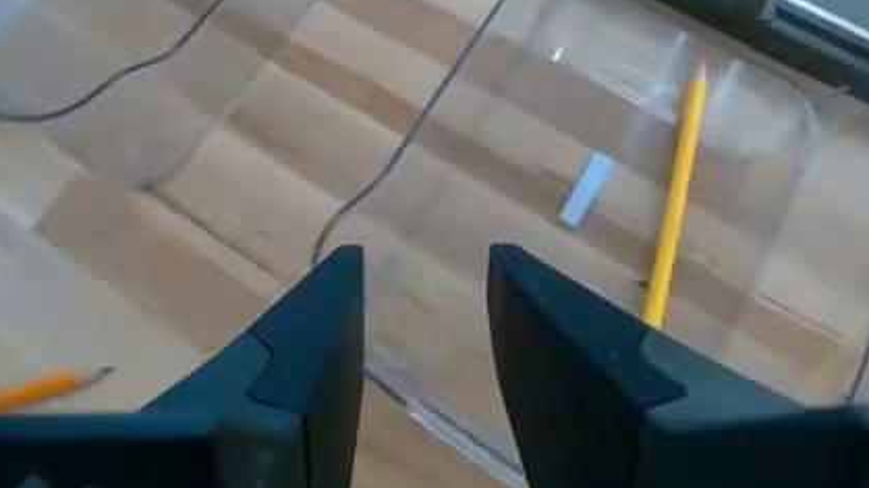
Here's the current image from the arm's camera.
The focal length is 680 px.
**If you want to line up with the long yellow pencil at pixel 677,198, is it a left or a right move? Tell me briefly.**
Should be right.

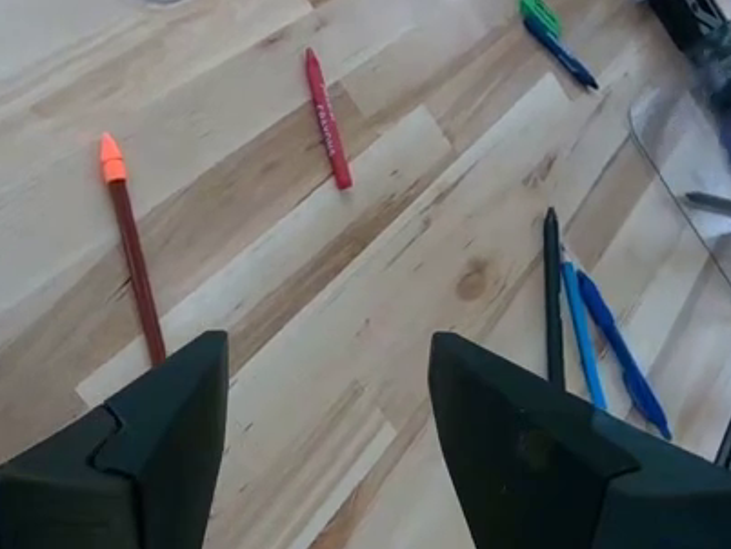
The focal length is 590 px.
**If you want to line up with the pencil at pixel 131,246, is it a left or a right move? Tell me briefly.**
Should be left.

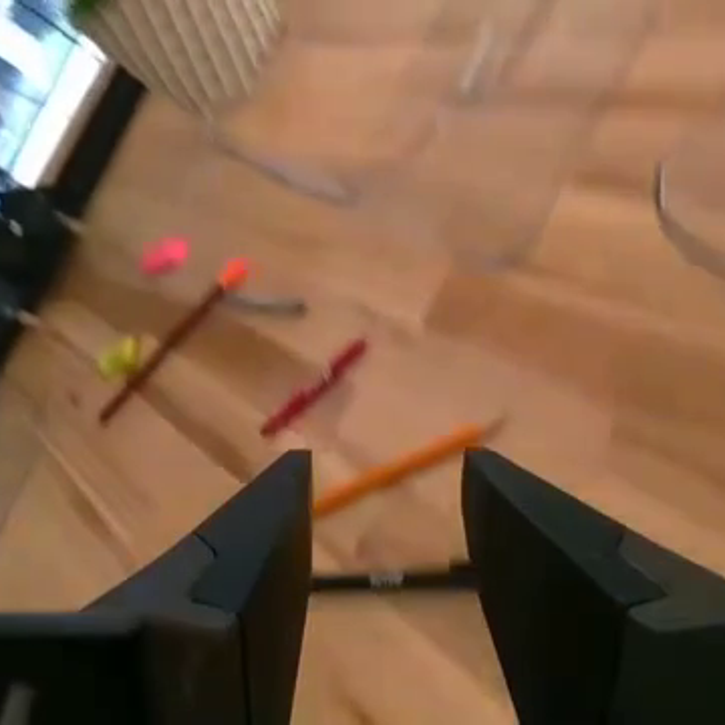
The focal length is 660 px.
**If you want to line up with the orange pencil at pixel 411,464, is it a left or a right move? Tell me briefly.**
Should be right.

